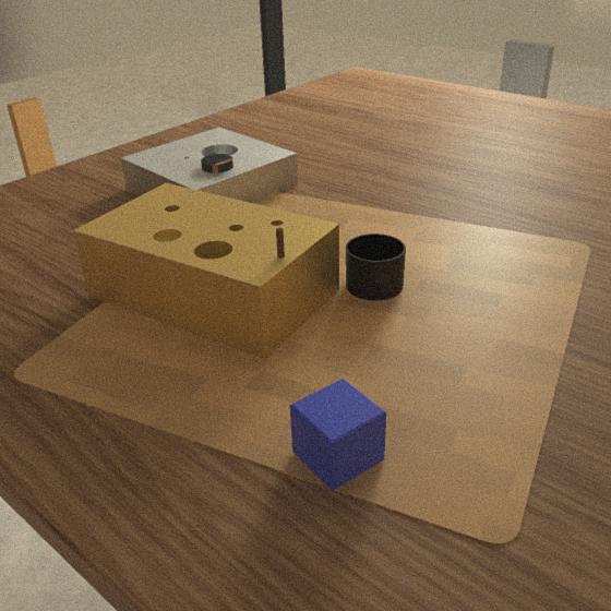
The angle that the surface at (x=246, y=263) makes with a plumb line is 90 deg.
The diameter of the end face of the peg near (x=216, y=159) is 1.5 in.
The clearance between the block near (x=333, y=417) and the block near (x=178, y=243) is 3.8 in.
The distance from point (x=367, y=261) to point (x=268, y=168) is 10.3 in.
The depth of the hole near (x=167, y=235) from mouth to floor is 0.2 in.
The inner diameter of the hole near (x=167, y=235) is 1.0 in.
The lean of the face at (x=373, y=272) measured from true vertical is 0 deg.
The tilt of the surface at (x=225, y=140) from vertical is 88 deg.
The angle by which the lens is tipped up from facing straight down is 57 deg.
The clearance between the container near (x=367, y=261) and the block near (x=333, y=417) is 6.4 in.
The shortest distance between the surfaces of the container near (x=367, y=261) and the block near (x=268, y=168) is 8.0 in.
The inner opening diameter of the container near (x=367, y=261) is 2.0 in.
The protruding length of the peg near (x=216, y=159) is 0.4 in.
